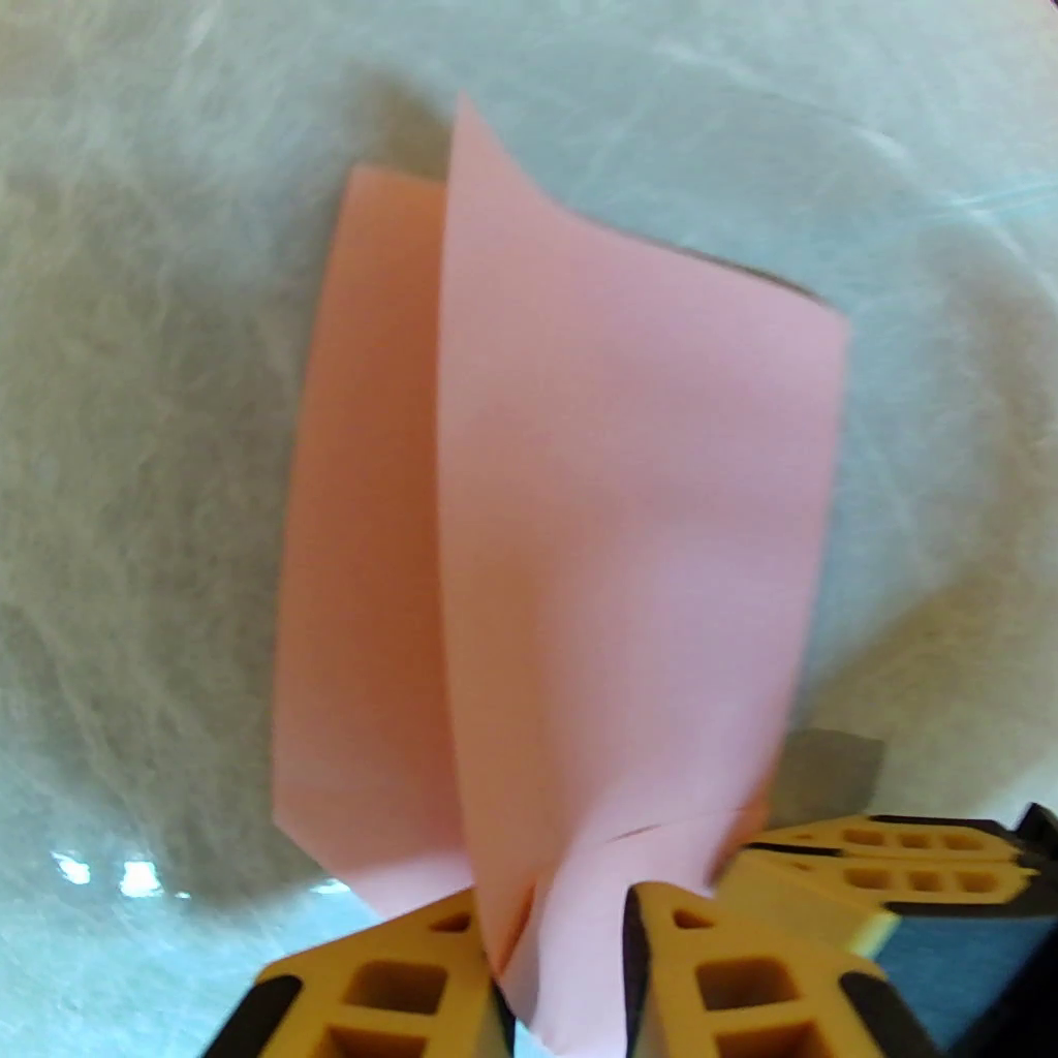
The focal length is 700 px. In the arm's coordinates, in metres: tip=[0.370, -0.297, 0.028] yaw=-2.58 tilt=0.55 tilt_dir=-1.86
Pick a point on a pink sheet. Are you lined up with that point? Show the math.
Pink sheet: pixel (616, 497)
Where the gripper would land: (470, 824)
Error right in the picture ~ 0.025 m
Error up in the picture ~ 0.053 m
Picture right, in the arm's axes = (cos(yaw), sin(yaw)) = (cos(-2.58), sin(-2.58)) = (-0.846, -0.533)
Picture up, in the arm's axes = (-sin(yaw), cos(yaw)) = (0.533, -0.846)
Move = error right * picture right + error up * picture up = 0.025 * (-0.846, -0.533) + 0.053 * (0.533, -0.846) = (0.007, -0.058) m
Goal = tip + move = (0.370, -0.297) + (0.007, -0.058) = (0.377, -0.355) m
Distance to move = sqrt(0.007**2 + (-0.058)**2) = 0.058 m
Lined up (within 0.02 m)? 0.058 >= 0.02, so no
